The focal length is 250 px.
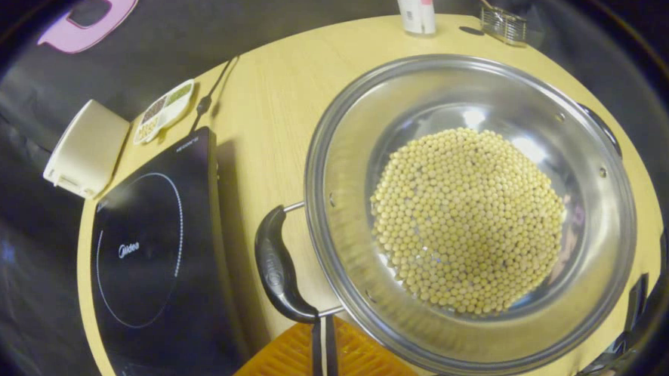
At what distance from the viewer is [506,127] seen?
0.668 feet

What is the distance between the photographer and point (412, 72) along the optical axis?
0.194 m

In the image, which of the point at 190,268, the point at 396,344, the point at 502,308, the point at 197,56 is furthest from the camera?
the point at 197,56

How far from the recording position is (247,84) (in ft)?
1.191

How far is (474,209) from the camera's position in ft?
0.610

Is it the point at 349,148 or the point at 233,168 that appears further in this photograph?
the point at 233,168

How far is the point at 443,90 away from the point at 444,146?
0.066 m

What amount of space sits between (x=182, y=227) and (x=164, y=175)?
0.283 ft

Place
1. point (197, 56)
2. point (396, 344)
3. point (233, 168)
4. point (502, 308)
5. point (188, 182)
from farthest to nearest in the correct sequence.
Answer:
point (197, 56) > point (233, 168) > point (188, 182) > point (502, 308) > point (396, 344)

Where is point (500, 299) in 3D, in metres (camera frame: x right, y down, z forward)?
(0.140, 0.096, 0.144)

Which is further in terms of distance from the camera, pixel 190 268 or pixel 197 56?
pixel 197 56

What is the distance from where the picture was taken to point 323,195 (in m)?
0.157

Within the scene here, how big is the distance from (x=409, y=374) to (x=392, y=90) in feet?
0.757

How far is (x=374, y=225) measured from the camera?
19.6cm

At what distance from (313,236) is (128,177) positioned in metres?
0.295

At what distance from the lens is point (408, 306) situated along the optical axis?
0.489 feet

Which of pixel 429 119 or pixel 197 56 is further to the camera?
pixel 197 56

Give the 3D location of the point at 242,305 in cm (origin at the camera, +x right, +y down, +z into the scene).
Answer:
(-9.2, 12.9, 20.0)

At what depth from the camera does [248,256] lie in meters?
0.223

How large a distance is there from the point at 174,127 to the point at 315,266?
1.233 ft

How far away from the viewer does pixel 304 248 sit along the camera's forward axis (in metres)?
0.215

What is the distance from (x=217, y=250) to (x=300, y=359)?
13.9 cm

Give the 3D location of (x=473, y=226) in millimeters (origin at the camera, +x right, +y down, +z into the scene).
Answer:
(119, 33, 180)
